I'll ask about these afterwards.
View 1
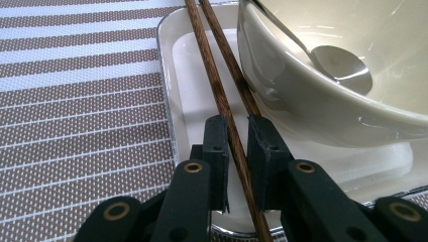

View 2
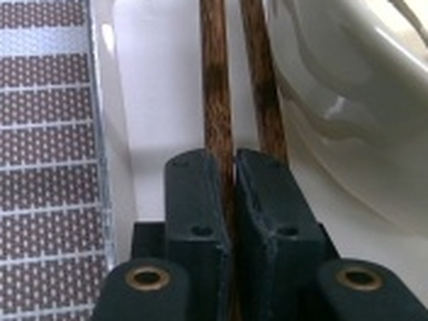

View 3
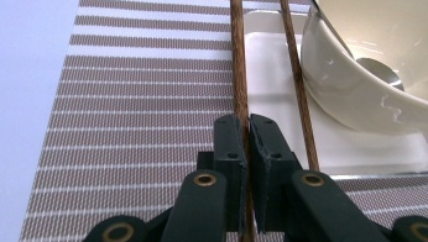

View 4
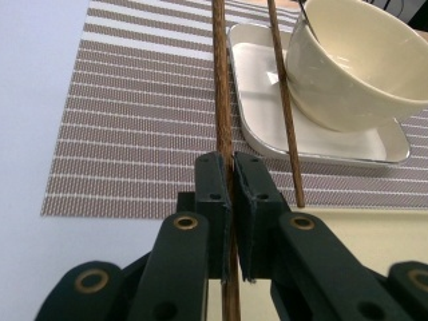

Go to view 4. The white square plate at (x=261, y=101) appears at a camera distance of 25.1 cm.
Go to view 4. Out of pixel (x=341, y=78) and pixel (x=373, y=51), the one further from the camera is pixel (x=373, y=51).
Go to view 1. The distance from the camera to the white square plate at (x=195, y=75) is 14.7 cm.
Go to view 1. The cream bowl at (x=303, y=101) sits 8.0 cm from the camera.
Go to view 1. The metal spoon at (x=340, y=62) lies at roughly 14.3 cm from the camera.
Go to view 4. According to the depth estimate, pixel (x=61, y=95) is 19.7 cm from the camera.
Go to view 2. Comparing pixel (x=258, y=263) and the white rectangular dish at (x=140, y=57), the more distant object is the white rectangular dish at (x=140, y=57).
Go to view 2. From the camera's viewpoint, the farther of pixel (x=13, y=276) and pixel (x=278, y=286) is pixel (x=13, y=276).
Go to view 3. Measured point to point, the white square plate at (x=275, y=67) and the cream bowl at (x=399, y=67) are 9.7 cm apart.
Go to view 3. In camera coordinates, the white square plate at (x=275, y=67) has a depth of 21.9 cm.
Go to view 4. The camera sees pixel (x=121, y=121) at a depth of 19.9 cm.
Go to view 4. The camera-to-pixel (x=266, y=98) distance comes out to 25.5 cm.
